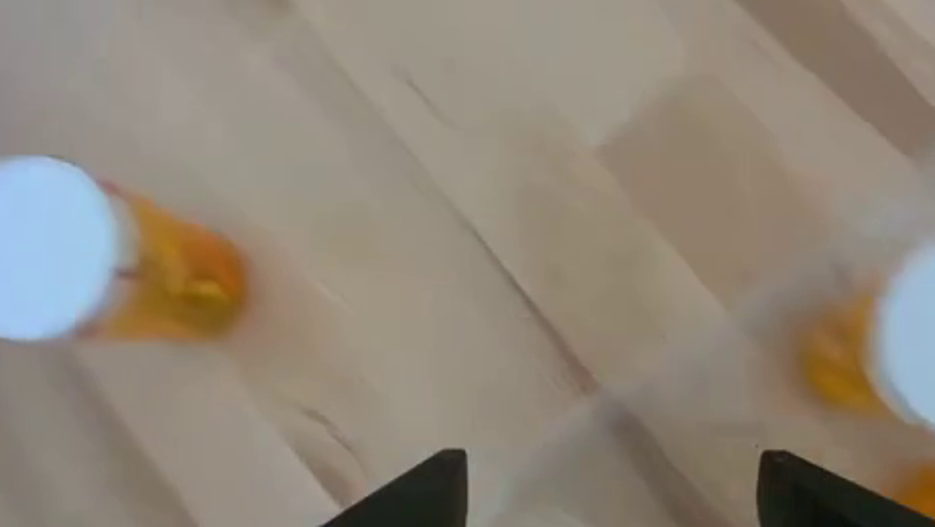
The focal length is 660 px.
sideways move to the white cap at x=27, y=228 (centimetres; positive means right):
-13.8
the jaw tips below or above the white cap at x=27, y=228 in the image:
below
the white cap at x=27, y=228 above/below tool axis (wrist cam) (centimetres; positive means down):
-3.1
